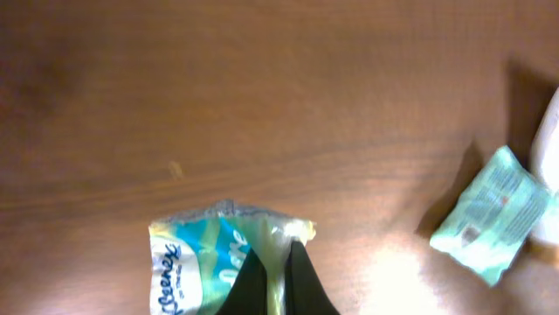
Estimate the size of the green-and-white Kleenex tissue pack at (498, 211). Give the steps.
Actual size ≈ 12.1 cm
Edges: (461, 262), (528, 172)
Size in pixels = sqrt((528 - 461)^2 + (262 - 172)^2) = 112 px
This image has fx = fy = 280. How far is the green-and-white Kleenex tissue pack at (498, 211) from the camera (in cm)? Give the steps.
Distance = focal length * actual size / size in pixels = 280 * 12.1 / 112 = 30.2 cm
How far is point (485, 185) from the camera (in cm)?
31.1
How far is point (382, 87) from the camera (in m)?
0.31
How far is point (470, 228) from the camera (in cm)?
30.2
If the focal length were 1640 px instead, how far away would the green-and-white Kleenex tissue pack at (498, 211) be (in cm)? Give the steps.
Distance = focal length * actual size / size in pixels = 1640 * 12.1 / 112 = 177.2 cm
